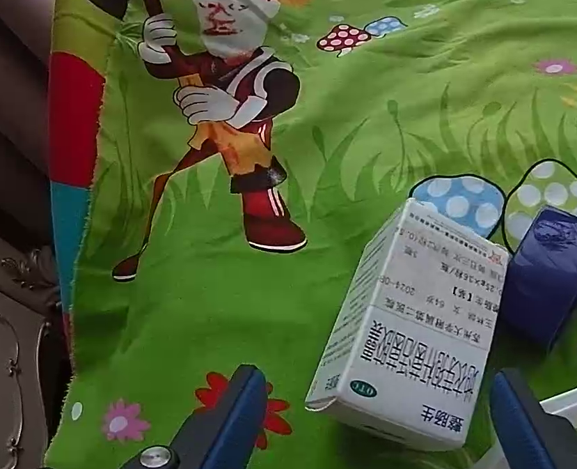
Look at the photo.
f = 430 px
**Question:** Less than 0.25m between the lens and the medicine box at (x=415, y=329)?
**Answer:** yes

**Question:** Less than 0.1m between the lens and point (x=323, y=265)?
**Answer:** no

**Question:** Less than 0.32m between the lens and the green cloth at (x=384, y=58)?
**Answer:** yes

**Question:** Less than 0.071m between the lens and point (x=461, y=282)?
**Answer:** no

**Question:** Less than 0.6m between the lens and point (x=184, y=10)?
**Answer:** yes

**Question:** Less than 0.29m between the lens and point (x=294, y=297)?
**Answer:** yes

